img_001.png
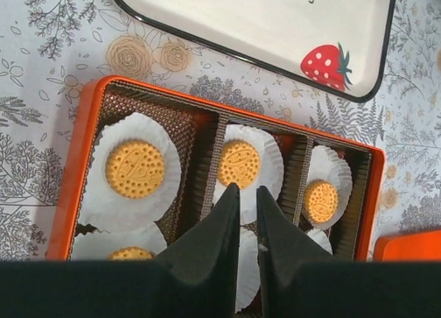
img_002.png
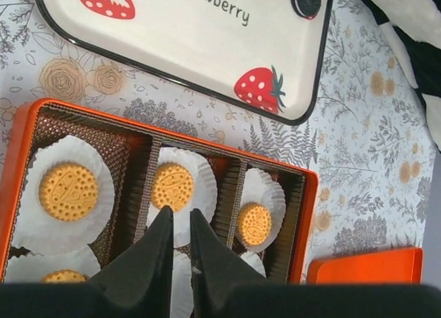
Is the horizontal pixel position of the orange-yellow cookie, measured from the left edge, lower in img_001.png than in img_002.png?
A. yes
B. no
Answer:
B.
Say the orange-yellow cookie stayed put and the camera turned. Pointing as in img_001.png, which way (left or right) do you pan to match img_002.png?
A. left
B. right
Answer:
B.
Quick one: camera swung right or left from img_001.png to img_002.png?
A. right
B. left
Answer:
A.
